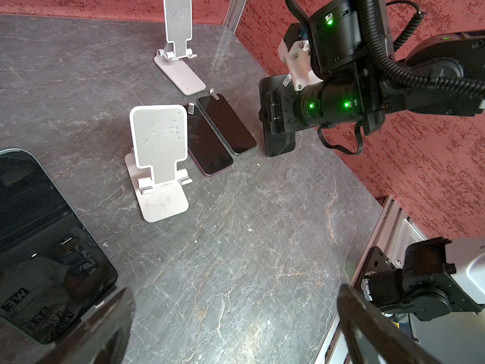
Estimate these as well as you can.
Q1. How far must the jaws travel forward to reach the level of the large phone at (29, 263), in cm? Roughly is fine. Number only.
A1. 5

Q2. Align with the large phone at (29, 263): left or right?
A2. left

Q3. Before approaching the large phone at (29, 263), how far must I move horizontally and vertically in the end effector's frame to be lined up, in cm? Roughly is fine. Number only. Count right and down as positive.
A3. [-15, 3]

